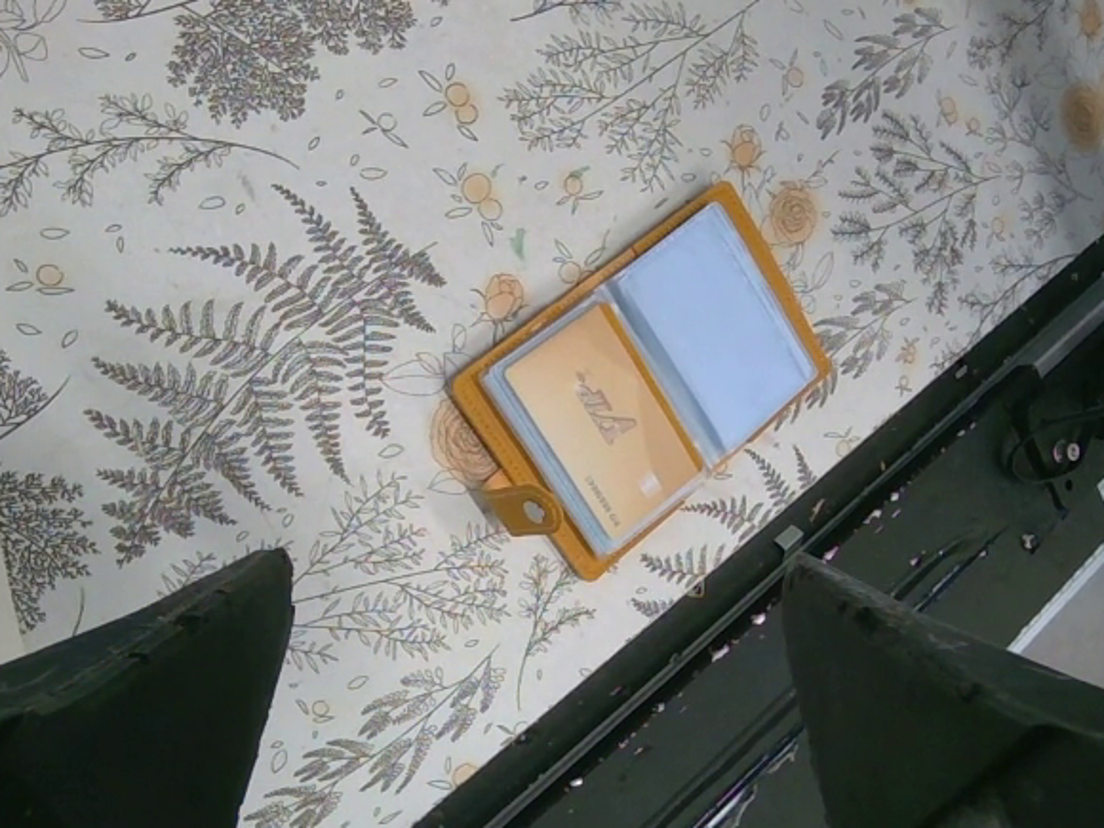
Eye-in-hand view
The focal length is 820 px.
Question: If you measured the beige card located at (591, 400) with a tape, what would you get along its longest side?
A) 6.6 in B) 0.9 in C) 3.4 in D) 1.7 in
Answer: C

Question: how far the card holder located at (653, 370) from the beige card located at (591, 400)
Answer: 1.3 in

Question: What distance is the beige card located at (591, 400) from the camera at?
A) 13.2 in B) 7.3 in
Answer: A

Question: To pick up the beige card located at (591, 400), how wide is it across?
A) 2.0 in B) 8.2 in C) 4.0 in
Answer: A

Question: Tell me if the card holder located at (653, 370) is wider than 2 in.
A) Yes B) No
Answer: A

